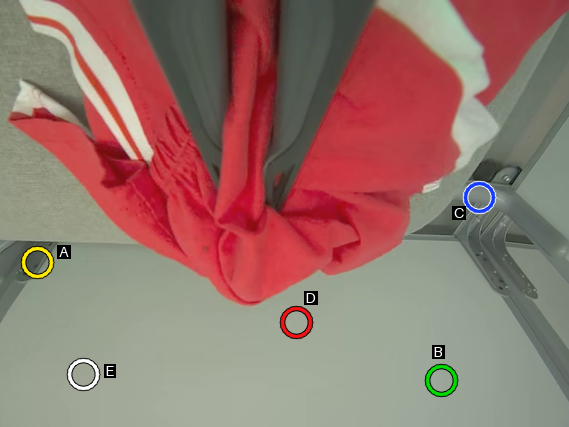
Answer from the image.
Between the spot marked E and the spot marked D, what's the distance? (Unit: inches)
Estimated: 13.7 in.
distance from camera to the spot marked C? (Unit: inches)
The camera is 25.3 in from the spot marked C.
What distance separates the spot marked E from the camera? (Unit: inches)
The camera is 16.0 in from the spot marked E.
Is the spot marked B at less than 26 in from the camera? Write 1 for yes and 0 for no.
1
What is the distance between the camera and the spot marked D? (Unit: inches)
Somewhere near 20.4 in.
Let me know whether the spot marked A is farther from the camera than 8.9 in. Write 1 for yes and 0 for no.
1
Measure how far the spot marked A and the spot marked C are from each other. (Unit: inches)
36.5 in or so.
